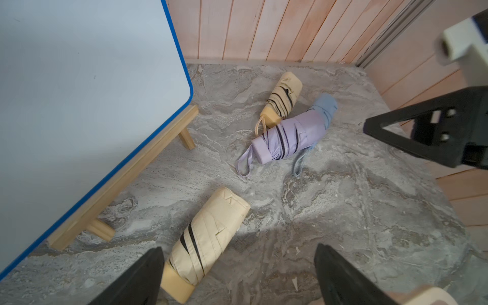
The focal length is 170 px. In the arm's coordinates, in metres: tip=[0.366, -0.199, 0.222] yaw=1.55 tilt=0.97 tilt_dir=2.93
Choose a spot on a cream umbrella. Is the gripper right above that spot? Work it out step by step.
Cream umbrella: at (208, 238)
Going straight down, the gripper lands at: (207, 250)
Gap right in the image ≈ 0.000 m
Gap up in the image ≈ 0.015 m
Image right, in the arm's axes = (cos(yaw), sin(yaw)) = (cos(1.55), sin(1.55)) = (0.021, 1.000)
Image up, in the arm's axes = (-sin(yaw), cos(yaw)) = (-1.000, 0.021)
Move = gap right × image right + gap up × image up = 0.000 × (0.021, 1.000) + 0.015 × (-1.000, 0.021) = (-0.015, 0.000) m
Target = tip + move = (0.366, -0.199) + (-0.015, 0.000) = (0.351, -0.199) m
Distance to move = √((-0.015)² + 0.000²) = 0.015 m
Lined up (within 0.02 m)? 0.015 < 0.02, so yes
